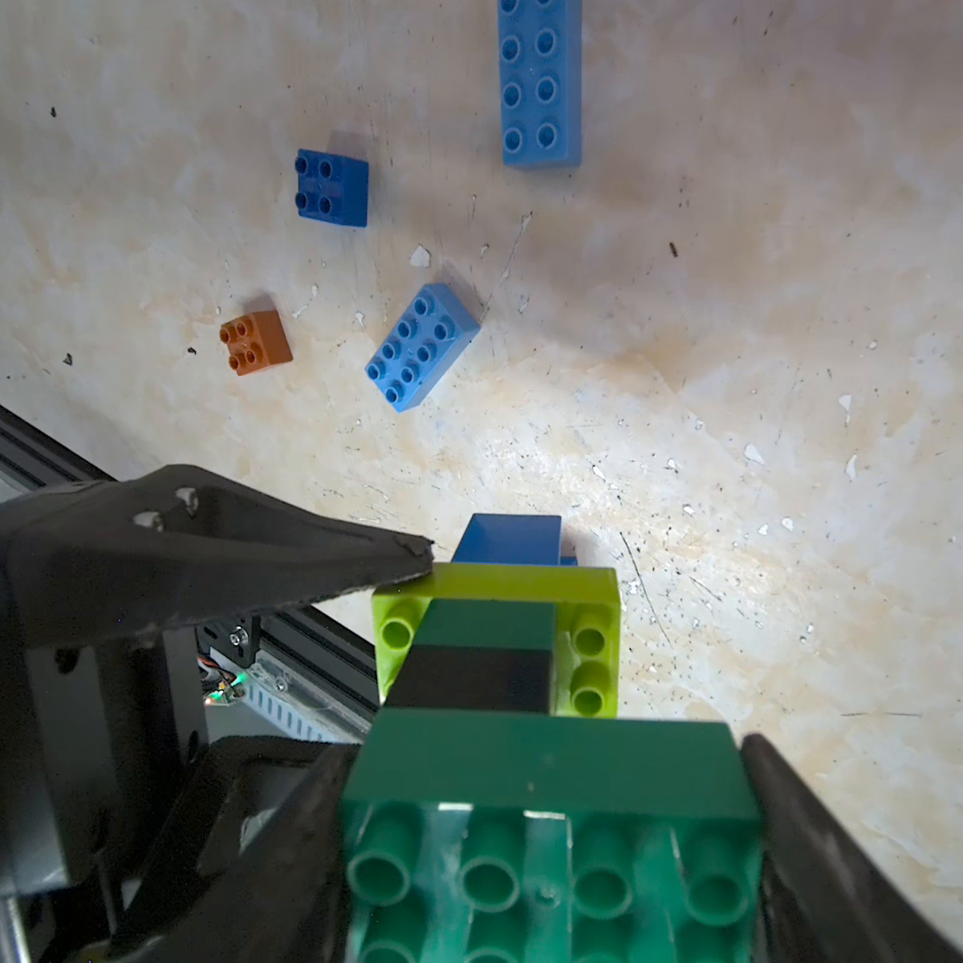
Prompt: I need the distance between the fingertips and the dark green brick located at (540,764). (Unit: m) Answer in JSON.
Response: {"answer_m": 0.009}

